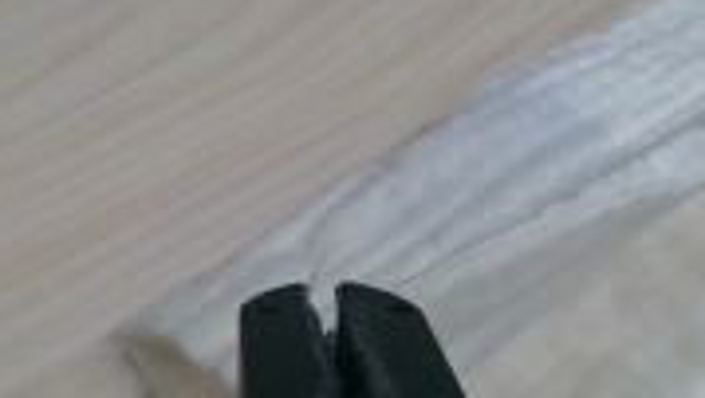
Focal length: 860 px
Which has more distance from the camera: the cloth at pixel (671,360) or the spot at pixel (175,45)?

the spot at pixel (175,45)

Distance of the cloth at pixel (671,360) relative to the spot at pixel (494,61) (inches)? Roughly is fine. Don't use digits.

four inches

What distance separates the spot at pixel (194,281) from the camera (inches)? Roughly is fine. Don't use digits.

eight inches

So how far away from us is the spot at pixel (494,61) in this picture (inches)? Roughly is fine. Don't use digits.

ten inches

Please tell me whether the spot at pixel (415,214) or the spot at pixel (580,37) is farther from the camera.

the spot at pixel (580,37)

What's the 3D distance the spot at pixel (620,242) to the spot at pixel (482,65) (inches)? Roughly is fine. Don't use digits.

three inches

